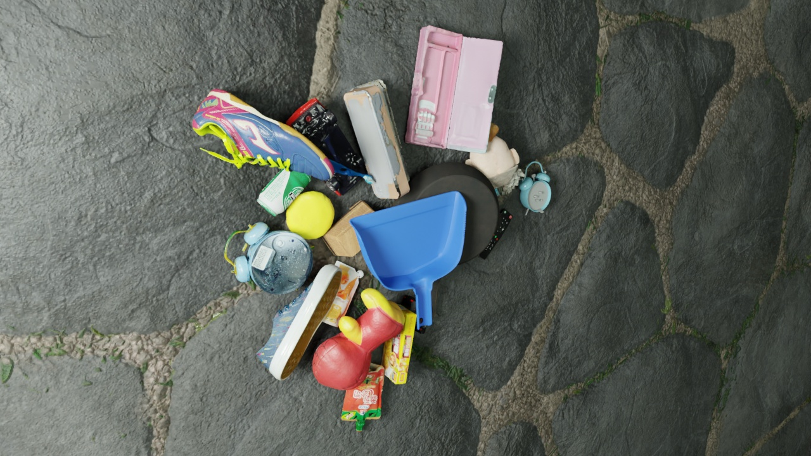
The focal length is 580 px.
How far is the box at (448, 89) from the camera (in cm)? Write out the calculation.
Edge pixels: (461, 34), (444, 149)
True span ≈ 23.6 cm
Span in the image = sqrt((461 - 444)^2 + (149 - 34)^2) = 116 px
Distance = focal length * true span / span in the image = 580 * 23.6 / 116 = 118.0 cm
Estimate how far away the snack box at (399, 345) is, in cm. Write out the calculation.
Edge pixels: (404, 306), (392, 382)
True span ≈ 16.2 cm
Span in the image = sqrt((404 - 392)^2 + (382 - 306)^2) = 77 px
Distance = focal length * true span / span in the image = 580 * 16.2 / 77 = 122.0 cm
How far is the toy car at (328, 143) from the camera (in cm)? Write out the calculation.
Edge pixels: (301, 106), (354, 185)
True span ≈ 17.6 cm
Span in the image = sqrt((354 - 301)^2 + (185 - 106)^2) = 95 px
Distance = focal length * true span / span in the image = 580 * 17.6 / 95 = 107.5 cm
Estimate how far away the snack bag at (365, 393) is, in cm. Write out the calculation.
Edge pixels: (371, 363), (360, 431)
True span ≈ 14.5 cm
Span in the image = sqrt((371 - 360)^2 + (431 - 363)^2) = 69 px
Distance = focal length * true span / span in the image = 580 * 14.5 / 69 = 121.9 cm
